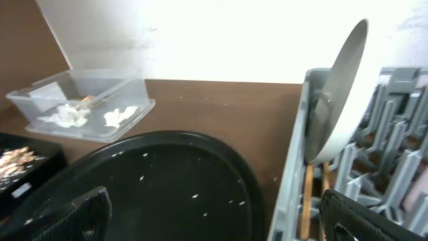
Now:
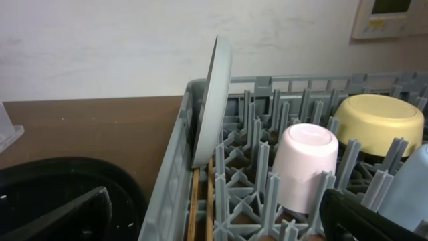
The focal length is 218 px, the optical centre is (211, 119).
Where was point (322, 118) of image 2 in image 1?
out of view
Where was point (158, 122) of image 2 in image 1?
[266, 109]
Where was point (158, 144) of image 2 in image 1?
[265, 131]
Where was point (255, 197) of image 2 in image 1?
[383, 210]
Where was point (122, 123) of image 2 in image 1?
[230, 106]
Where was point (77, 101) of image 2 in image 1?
[192, 82]
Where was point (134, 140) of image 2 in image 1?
[243, 124]
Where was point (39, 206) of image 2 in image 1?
[169, 168]
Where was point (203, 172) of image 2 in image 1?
[317, 169]
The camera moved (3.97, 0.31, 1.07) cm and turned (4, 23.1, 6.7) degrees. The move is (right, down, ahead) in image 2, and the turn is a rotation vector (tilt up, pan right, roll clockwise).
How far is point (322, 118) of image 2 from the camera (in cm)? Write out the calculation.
Same point in image 1: out of view, so can't triangulate
Depth ≈ 43.6 cm
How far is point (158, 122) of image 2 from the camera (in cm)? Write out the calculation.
Same point in image 1: (266, 109)
Lens distortion: small
Corrected for the turn = (266, 109) rotated by (-4, -23.1, -6.7) degrees = (176, 123)
Parallax in x = 176 - 158 = 18 px
Pixels from centre = 176 - 211 = -35 px
Depth = (focal length × move right - pixels from centre × move ahead) / parallax = (218 × 3.97 - (-35) × 1.07) / 18 = (865.46 - (-37.45)) / 18 = 902.91 / 18 = 50.2 cm
